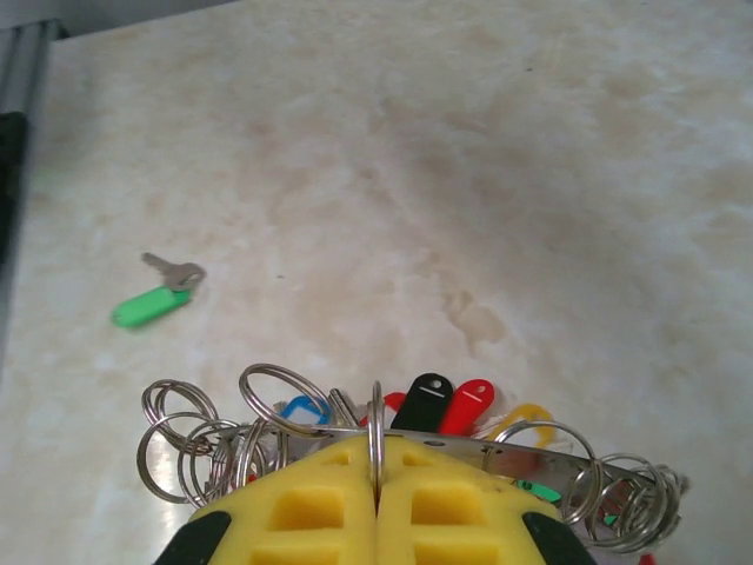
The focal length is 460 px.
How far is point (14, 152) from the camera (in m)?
0.393
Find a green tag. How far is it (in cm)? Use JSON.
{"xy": [160, 300], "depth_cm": 28.9}
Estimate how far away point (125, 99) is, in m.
0.443
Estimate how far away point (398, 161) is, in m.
0.362
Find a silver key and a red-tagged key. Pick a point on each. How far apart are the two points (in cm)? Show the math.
Silver key: at (179, 277), depth ≈ 30.6 cm
Red-tagged key: at (474, 394), depth ≈ 23.5 cm
Difference in the image plane ≈ 19.1 cm
Depth difference = 30.6 - 23.5 = 7.1 cm
Straight-line distance = √(difference in the image plane² + depth difference²) = √(19.1² + 7.1²) = 20.4 cm
